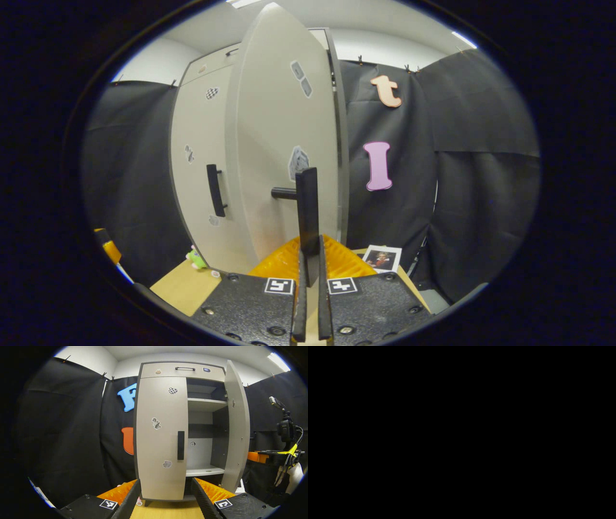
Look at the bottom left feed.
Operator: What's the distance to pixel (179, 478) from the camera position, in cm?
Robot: Around 45.9 centimetres.
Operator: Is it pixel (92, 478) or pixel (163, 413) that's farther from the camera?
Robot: Pixel (92, 478) is deeper.
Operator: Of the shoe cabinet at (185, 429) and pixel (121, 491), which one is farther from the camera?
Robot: My answer is the shoe cabinet at (185, 429).
